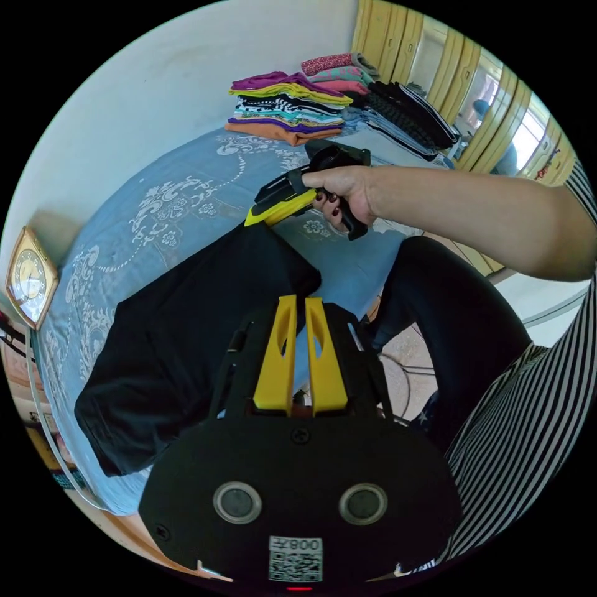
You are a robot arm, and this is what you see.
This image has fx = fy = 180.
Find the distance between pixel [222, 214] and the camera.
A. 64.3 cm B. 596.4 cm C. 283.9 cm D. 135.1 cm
A
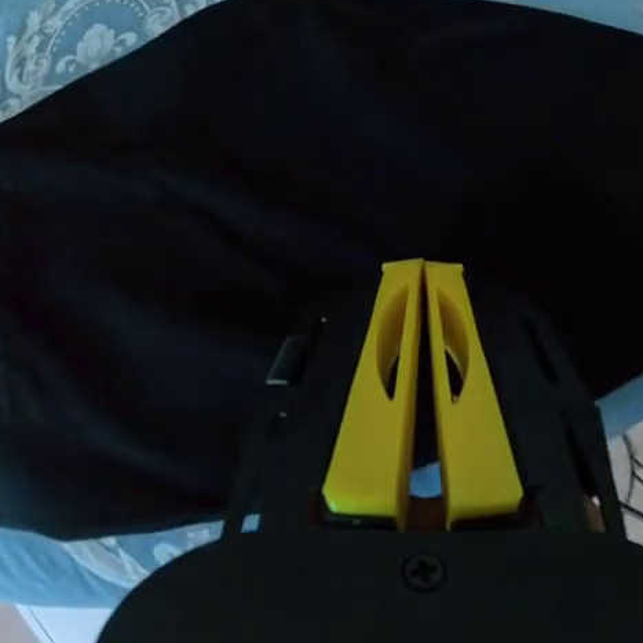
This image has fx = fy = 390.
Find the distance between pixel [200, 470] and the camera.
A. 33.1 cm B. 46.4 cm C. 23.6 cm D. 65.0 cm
A
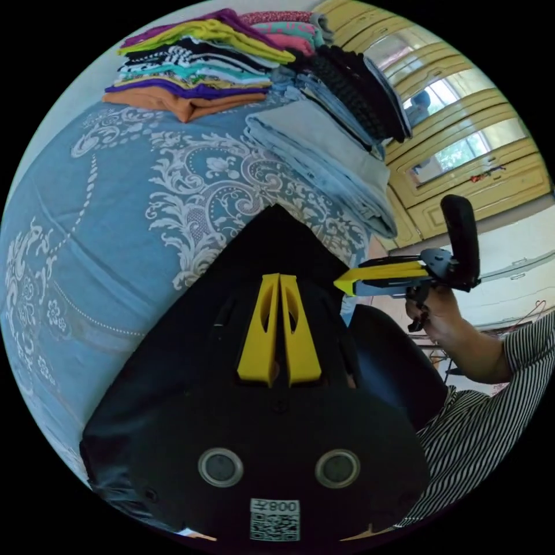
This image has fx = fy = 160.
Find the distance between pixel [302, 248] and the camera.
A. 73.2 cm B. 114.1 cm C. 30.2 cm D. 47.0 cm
D
